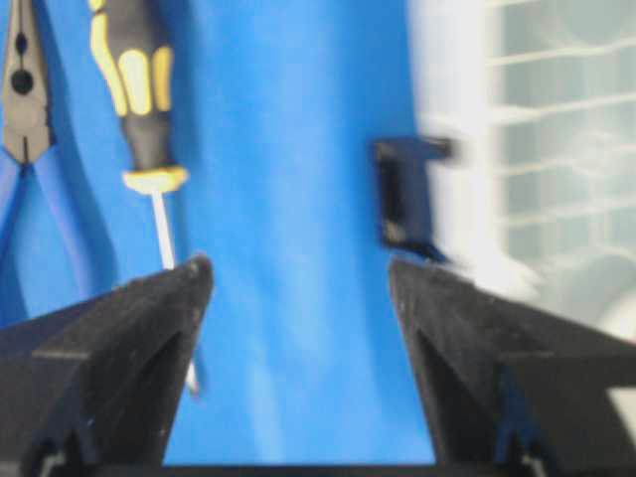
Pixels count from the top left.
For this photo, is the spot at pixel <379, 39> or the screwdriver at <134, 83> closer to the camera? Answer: screwdriver at <134, 83>
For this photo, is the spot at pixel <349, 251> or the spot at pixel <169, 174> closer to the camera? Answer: spot at pixel <169, 174>
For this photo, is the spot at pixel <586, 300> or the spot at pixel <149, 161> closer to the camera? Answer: spot at pixel <149, 161>
